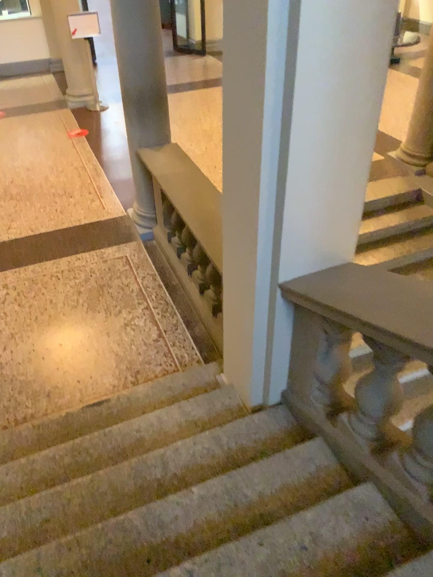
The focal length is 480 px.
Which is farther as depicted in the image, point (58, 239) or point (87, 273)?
point (58, 239)

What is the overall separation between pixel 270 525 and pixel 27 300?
112 inches

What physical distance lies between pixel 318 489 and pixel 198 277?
1.99 metres

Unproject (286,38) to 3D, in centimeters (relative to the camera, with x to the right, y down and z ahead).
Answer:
(22, -77, 150)

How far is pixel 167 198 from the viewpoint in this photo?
3.62 metres

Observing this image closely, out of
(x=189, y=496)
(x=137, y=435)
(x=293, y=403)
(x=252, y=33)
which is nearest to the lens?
(x=252, y=33)

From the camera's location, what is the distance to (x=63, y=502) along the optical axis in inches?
82.7

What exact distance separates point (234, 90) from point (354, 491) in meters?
1.61

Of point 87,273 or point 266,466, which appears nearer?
point 266,466

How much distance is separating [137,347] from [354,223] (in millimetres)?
2068

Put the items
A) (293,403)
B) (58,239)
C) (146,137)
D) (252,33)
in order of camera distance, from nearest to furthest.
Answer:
(252,33) → (293,403) → (146,137) → (58,239)

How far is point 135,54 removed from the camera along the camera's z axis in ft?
12.6

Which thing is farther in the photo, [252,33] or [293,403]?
[293,403]

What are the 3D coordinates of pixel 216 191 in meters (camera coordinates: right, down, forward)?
(0.01, -0.65, 3.44)

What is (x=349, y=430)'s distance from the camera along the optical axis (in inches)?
81.2

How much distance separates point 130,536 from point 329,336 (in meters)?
1.11

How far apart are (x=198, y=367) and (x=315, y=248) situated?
5.25 ft

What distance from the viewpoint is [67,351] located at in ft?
11.4

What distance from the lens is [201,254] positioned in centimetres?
361

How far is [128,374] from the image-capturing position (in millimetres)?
3293

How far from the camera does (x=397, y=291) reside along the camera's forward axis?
67.9 inches

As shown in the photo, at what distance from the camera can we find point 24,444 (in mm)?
2650

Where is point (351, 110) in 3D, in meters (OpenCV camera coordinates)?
(0.47, -0.60, 1.66)
